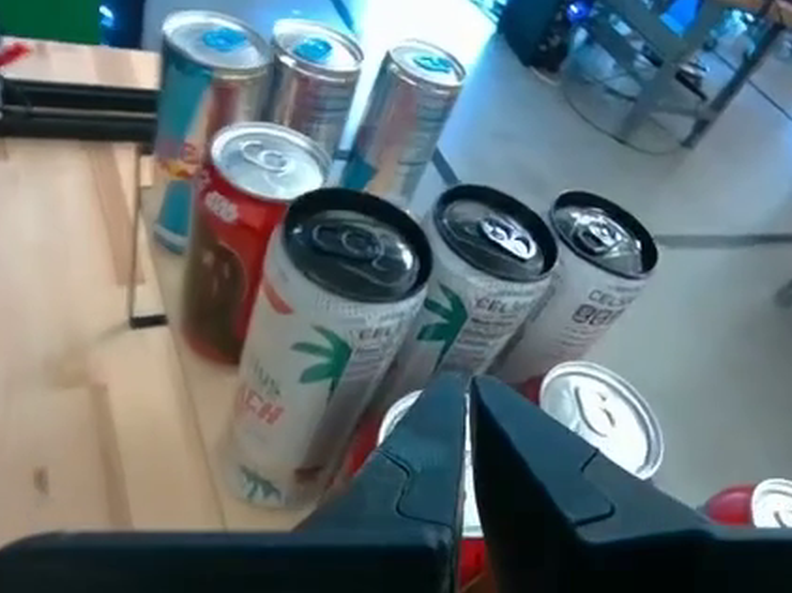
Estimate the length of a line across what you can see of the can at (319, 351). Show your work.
Real span ≈ 5.3 cm
Edges: (248, 327), (385, 373)
Apparent span = sqrt((385 - 248)^2 + (373 - 327)^2) = 145 px
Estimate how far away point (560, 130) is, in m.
3.14
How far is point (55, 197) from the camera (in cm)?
56.5
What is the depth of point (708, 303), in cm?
251.2
